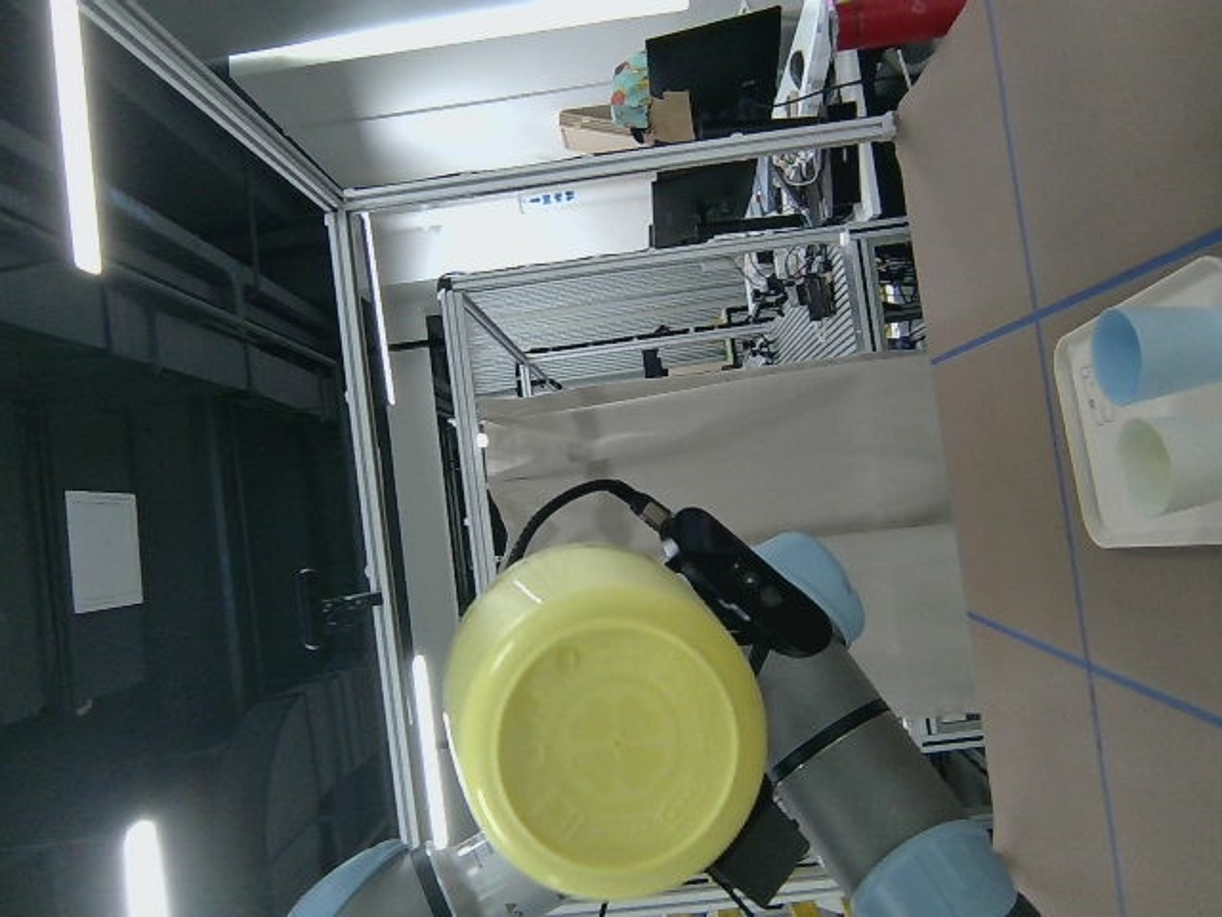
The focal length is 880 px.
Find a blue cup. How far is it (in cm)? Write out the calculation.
Position in the image: (1152, 352)
Endpoints: (1157, 306), (1157, 396)
Apparent size = 396 - 306 = 90 px
Actual size ~ 6.7 cm
Depth = focal length * actual size / apparent size = 880 * 6.7 / 90 = 65.5 cm
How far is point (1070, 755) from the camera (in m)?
1.062
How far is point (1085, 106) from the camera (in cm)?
84.0
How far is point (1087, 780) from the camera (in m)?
1.024
